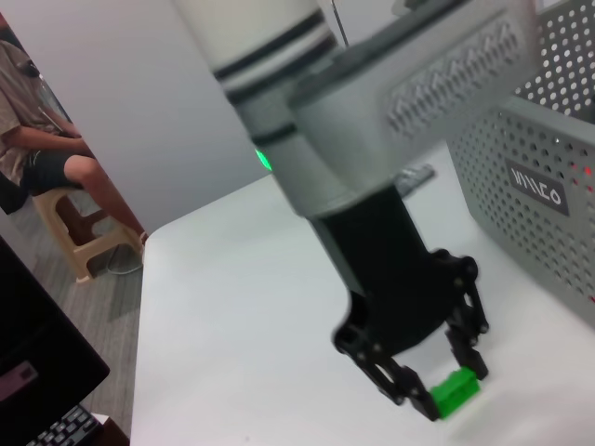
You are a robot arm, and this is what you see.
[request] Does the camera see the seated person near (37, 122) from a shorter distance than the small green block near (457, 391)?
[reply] No
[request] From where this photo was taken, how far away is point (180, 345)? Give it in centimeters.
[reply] Approx. 51.8 centimeters
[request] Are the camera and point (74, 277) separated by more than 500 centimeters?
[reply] No
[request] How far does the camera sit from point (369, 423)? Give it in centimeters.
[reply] Approx. 36.7 centimeters
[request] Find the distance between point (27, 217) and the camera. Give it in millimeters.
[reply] Approx. 3363 millimeters
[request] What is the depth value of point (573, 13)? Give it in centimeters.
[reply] Approx. 48.2 centimeters
